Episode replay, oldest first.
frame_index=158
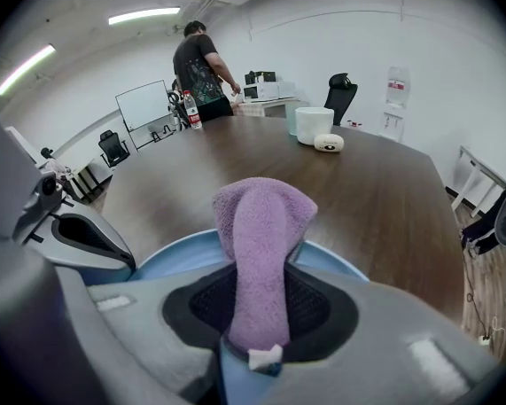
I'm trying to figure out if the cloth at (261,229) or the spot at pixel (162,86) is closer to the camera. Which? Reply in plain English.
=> I'd say the cloth at (261,229).
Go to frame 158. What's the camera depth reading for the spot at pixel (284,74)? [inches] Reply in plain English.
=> Approximately 77.4 inches.
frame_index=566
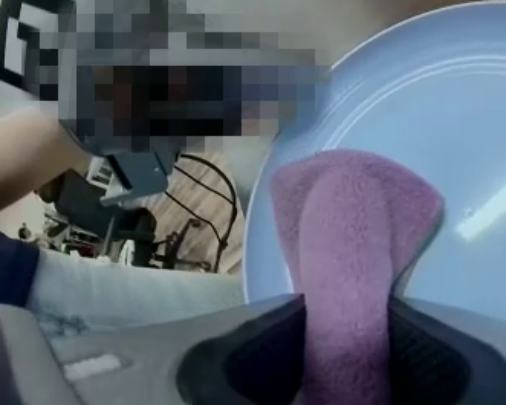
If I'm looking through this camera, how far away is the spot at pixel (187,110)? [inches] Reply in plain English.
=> Estimated at 5.7 inches.
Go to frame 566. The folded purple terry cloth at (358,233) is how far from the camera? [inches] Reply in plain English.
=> 3.5 inches or so.
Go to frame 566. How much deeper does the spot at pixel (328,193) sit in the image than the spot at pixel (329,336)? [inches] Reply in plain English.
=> Close to 0.8 inches.
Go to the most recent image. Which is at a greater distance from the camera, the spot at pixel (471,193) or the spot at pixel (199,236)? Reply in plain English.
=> That would be the spot at pixel (199,236).
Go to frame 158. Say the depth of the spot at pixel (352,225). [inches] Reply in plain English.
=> I'd estimate 5.8 inches.
